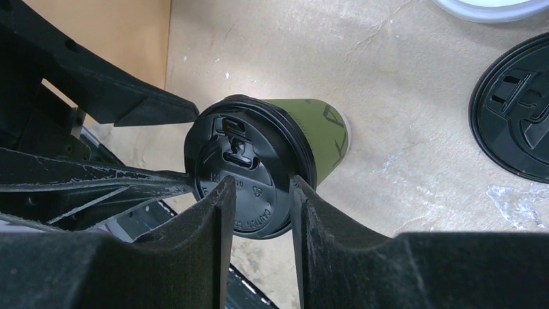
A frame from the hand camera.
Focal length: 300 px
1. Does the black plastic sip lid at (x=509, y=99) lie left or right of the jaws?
right
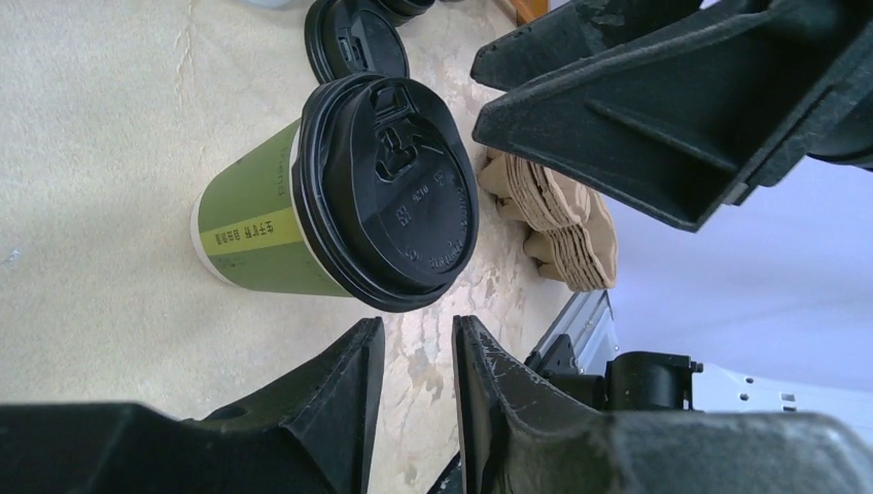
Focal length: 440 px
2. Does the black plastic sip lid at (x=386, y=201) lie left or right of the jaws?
left
